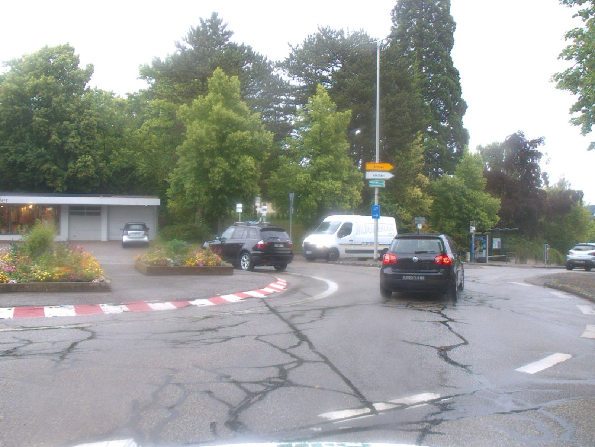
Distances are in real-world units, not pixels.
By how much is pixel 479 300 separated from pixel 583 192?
51286 millimetres

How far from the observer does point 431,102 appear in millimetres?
59541

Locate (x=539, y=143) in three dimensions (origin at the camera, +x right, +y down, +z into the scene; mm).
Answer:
(23040, -7215, 57353)

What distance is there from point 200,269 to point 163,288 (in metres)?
3.69

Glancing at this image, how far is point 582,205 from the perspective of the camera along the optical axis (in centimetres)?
6423

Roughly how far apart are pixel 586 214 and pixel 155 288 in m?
61.2

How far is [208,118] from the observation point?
3794 cm

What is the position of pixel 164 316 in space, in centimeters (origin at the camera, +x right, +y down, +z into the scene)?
(-229, 153, 1036)

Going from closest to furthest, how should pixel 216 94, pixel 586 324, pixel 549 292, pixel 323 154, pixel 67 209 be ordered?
pixel 586 324
pixel 549 292
pixel 216 94
pixel 323 154
pixel 67 209

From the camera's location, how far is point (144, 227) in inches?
1507

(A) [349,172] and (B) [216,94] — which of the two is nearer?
(B) [216,94]

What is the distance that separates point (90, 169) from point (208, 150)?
2481 cm

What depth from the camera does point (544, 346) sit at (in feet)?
26.9

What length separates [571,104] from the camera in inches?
568

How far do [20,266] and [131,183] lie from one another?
47694 millimetres

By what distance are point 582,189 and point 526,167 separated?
6494mm

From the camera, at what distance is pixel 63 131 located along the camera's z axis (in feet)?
185

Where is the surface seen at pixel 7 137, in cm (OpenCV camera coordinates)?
(-2729, -769, 5632)

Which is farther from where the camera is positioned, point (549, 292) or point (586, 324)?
point (549, 292)

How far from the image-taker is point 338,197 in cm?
4103

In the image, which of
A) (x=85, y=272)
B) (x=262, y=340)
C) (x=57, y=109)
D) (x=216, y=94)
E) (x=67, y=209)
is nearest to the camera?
(x=262, y=340)

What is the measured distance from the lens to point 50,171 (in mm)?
55530

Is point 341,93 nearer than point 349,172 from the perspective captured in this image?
No
